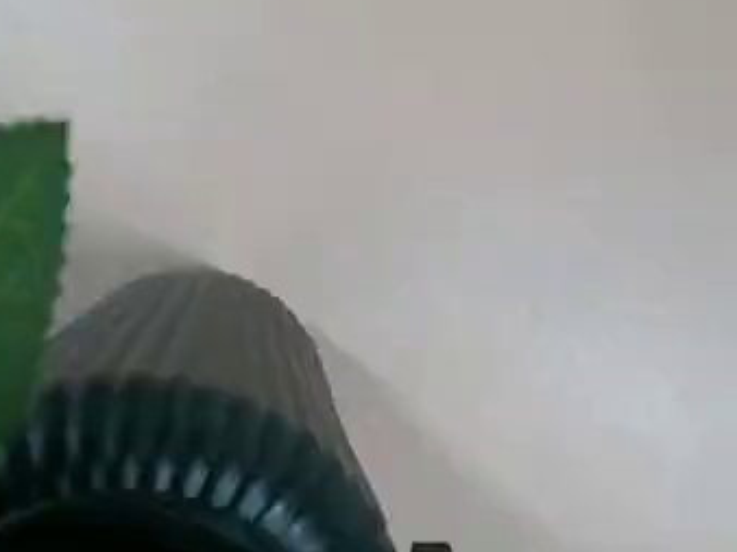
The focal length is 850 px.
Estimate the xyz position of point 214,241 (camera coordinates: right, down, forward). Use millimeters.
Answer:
(-64, -15, 360)

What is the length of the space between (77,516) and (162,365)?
0.095ft

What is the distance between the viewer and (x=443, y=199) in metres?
0.366

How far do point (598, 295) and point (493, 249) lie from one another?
52 millimetres

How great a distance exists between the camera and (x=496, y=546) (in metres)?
0.367

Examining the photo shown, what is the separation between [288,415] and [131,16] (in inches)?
10.57

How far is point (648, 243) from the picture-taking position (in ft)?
1.222

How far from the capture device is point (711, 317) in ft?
1.228

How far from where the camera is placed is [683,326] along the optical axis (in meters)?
0.373

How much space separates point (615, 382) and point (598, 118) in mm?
118

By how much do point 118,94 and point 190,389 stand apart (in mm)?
254

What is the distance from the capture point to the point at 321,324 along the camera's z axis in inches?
14.27

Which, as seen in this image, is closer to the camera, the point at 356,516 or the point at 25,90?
the point at 356,516

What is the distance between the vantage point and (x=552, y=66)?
0.370 metres

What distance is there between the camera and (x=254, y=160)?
362mm

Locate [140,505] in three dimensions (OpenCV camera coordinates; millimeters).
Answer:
(-33, 34, 126)

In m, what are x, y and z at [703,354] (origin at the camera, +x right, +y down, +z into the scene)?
(0.153, 0.036, 0.374)

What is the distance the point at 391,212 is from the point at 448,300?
0.148 ft

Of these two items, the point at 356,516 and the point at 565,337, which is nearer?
the point at 356,516

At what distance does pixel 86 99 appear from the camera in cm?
35.7

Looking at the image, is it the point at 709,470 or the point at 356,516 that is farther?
the point at 709,470
